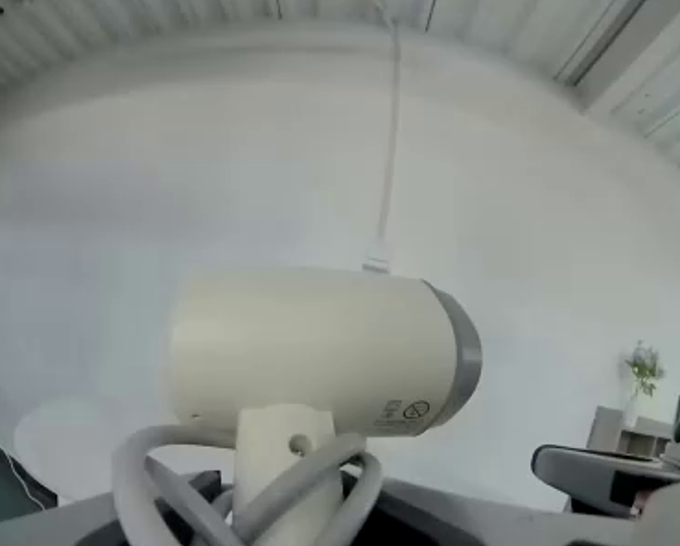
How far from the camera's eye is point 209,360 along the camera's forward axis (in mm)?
79

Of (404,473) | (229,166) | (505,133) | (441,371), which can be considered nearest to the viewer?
(441,371)

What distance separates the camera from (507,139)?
1.148m

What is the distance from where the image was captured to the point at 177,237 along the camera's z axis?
2.997 ft

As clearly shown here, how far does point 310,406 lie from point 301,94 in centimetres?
131.6

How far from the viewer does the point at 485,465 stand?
78.7cm

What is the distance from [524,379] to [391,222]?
0.709m

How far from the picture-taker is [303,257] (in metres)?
0.925

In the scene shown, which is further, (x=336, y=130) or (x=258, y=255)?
(x=336, y=130)

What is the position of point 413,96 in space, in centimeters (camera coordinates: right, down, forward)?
(33.2, -75.3, 116.5)

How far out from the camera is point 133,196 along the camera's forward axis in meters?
0.951

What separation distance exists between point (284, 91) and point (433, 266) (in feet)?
3.064

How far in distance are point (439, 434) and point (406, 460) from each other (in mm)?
146

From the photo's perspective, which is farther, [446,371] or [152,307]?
[152,307]

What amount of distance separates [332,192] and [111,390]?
1089 millimetres

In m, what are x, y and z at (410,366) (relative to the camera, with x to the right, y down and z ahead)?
(0.027, 0.034, 0.102)

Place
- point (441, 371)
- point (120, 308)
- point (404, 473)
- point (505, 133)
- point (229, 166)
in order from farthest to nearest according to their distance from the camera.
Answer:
point (505, 133) > point (229, 166) > point (120, 308) > point (404, 473) > point (441, 371)

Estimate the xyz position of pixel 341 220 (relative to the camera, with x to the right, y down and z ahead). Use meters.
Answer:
(0.008, -0.179, 0.972)

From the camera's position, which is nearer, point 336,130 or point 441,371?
point 441,371

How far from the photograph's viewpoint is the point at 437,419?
0.110 meters

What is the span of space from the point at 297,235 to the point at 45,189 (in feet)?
4.444

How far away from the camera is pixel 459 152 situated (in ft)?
3.602

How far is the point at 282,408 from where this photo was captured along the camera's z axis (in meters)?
0.084
